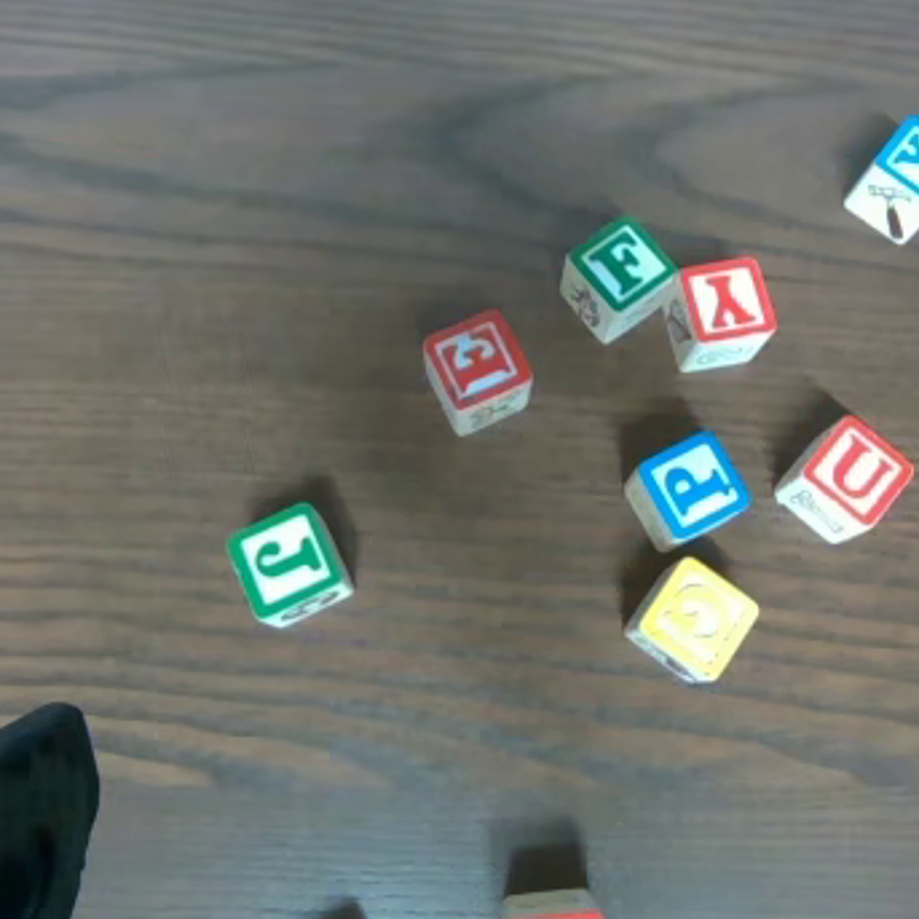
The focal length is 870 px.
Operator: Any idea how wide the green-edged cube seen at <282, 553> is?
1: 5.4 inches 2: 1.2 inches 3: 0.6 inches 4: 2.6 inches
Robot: 2
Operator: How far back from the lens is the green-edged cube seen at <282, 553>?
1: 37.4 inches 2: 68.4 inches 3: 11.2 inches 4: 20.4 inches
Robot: 3
